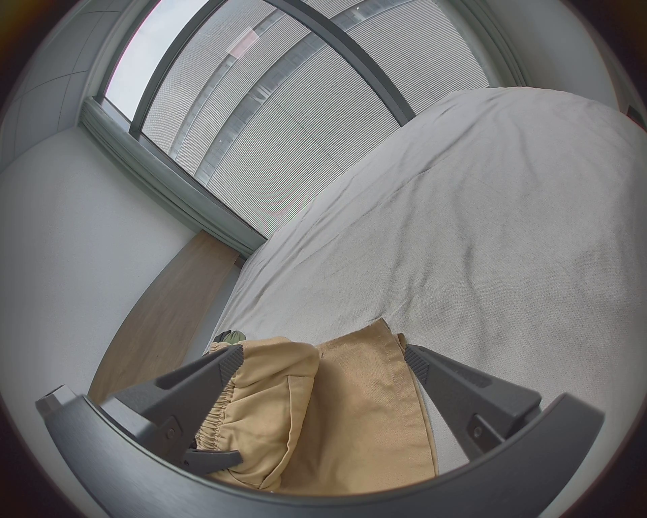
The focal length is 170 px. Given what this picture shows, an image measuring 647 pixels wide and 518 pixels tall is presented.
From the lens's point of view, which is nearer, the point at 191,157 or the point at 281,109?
the point at 281,109

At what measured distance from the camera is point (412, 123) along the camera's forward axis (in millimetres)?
716

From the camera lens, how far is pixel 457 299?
179 mm

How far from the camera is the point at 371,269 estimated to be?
33.0cm

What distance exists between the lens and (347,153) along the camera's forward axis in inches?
41.94

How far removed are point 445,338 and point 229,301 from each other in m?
1.143

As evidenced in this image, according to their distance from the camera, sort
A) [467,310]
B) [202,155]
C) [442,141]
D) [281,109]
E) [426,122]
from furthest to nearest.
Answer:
[202,155] > [281,109] > [426,122] > [442,141] > [467,310]

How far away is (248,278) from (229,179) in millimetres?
778

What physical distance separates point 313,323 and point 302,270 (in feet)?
0.722

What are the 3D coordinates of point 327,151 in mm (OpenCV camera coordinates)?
(31, -724, 1059)

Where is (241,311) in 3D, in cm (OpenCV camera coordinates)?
(-37.0, 23.5, 73.4)

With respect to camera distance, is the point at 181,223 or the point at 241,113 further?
the point at 181,223

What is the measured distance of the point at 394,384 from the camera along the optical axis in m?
0.165

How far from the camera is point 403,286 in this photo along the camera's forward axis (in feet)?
0.828

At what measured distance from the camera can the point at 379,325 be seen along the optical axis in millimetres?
210

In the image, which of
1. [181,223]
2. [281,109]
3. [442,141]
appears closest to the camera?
[442,141]

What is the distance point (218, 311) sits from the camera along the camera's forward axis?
1.032m

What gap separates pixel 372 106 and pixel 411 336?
4.216ft

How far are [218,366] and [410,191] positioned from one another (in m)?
0.467

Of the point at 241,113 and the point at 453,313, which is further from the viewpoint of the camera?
the point at 241,113

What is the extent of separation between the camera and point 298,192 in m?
1.229

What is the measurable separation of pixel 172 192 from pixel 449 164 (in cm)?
163.0

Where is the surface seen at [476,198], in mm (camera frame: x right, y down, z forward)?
(265, -104, 231)
